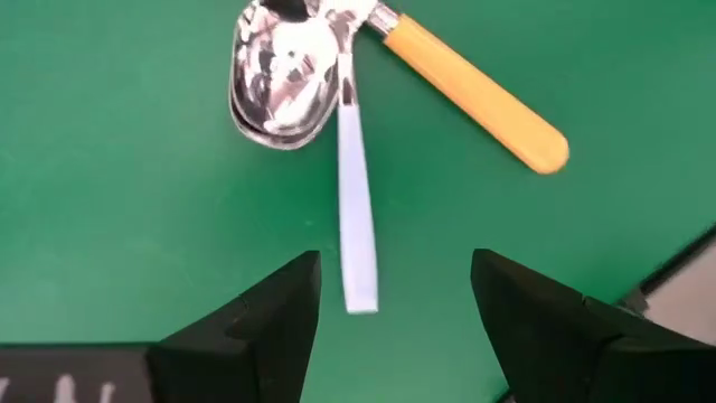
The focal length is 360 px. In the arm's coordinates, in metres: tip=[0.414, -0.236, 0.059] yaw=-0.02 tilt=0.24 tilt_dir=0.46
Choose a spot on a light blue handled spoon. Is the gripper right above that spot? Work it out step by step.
Light blue handled spoon: at (349, 213)
Spot straight below the gripper: (364, 227)
Error right in the image ≈ -0.006 m
Error up in the image ≈ 0.007 m
Image right, in the arm's axes = (cos(yaw), sin(yaw)) = (cos(-0.02), sin(-0.02)) = (1.000, -0.020)
Image up, in the arm's axes = (-sin(yaw), cos(yaw)) = (0.020, 1.000)
Move = error right · image right + error up · image up = -0.006 · (1.000, -0.020) + 0.007 · (0.020, 1.000) = (-0.006, 0.007) m
New position = tip + move = (0.414, -0.236) + (-0.006, 0.007) = (0.408, -0.229) m
Distance to move = √((-0.006)² + 0.007²) = 0.009 m
Lined up (within 0.02 m)? 0.009 < 0.02, so yes
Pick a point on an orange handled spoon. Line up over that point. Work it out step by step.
Orange handled spoon: at (470, 90)
Spot straight below the gripper: (364, 227)
Error right in the image ≈ 0.044 m
Error up in the image ≈ 0.055 m
Image right, in the arm's axes = (cos(yaw), sin(yaw)) = (cos(-0.02), sin(-0.02)) = (1.000, -0.020)
Image up, in the arm's axes = (-sin(yaw), cos(yaw)) = (0.020, 1.000)
Move = error right · image right + error up · image up = 0.044 · (1.000, -0.020) + 0.055 · (0.020, 1.000) = (0.045, 0.054) m
New position = tip + move = (0.414, -0.236) + (0.045, 0.054) = (0.459, -0.182) m
Distance to move = √(0.045² + 0.054²) = 0.070 m
Lined up before the move (within 0.02 m)? 0.070 ≥ 0.02, so no
